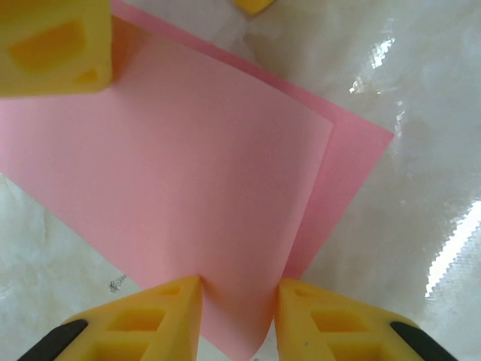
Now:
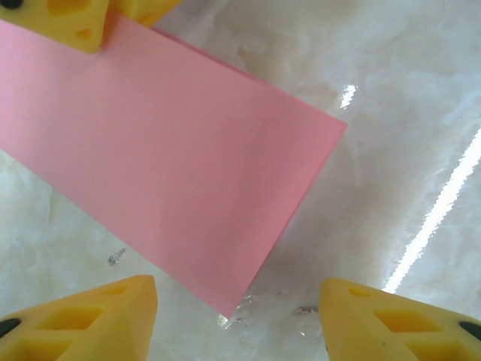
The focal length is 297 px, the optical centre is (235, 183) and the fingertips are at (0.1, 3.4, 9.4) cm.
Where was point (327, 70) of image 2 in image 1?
[366, 58]
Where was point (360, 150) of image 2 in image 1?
[411, 169]
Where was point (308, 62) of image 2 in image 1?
[340, 48]
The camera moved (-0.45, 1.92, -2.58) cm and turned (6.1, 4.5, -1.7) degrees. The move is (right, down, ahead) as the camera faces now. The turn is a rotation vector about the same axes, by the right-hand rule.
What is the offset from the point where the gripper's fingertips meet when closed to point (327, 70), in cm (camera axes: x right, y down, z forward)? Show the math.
Same point in image 1: (366, 58)
Lens distortion: small
With the camera's turn undone = (366, 58) rotated by (-6.1, -4.5, 1.7) degrees = (338, 100)
Parallax in y = 100 - 70 = 30 px
Pixels from centre = 100 - 183 = -83 px
Depth = (focal length * move down - pixels from centre * move ahead) / parallax = (297 * 1.92 - (-83) * (-2.58)) / 30 = (570.24 - 214.14) / 30 = 356.1 / 30 = 11.9 cm
Right of the camera = (x - centre x) * depth / focal length = (327 - 235) * 11.9 / 297 = 3.7 cm
Down from the camera = (y - centre y) * depth / focal length = (70 - 183) * 11.9 / 297 = -4.5 cm
Offset = (right, down, depth) - fingertips = (3.7, -4.5, 11.9) - (0.1, 3.4, 9.4) = (3.6, -7.9, 2.5) cm
Between the fingers? no
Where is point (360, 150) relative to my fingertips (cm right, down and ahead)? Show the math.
Same point in image 1: (411, 169)
Lens distortion: small
With the camera's turn undone = (411, 169) rotated by (-6.1, -4.5, 1.7) degrees = (381, 205)
Parallax in y = 205 - 150 = 55 px
Pixels from centre = 205 - 183 = 22 px
Depth = (focal length * move down - pixels from centre * move ahead) / parallax = (297 * 1.92 - 22 * (-2.58)) / 55 = (570.24 - (-56.76)) / 55 = 627 / 55 = 11.4 cm
Right of the camera = (x - centre x) * depth / focal length = (360 - 235) * 11.4 / 297 = 4.8 cm
Down from the camera = (y - centre y) * depth / focal length = (150 - 183) * 11.4 / 297 = -1.3 cm
Offset = (right, down, depth) - fingertips = (4.8, -1.3, 11.4) - (0.1, 3.4, 9.4) = (4.7, -4.7, 2.0) cm
Between the fingers? no
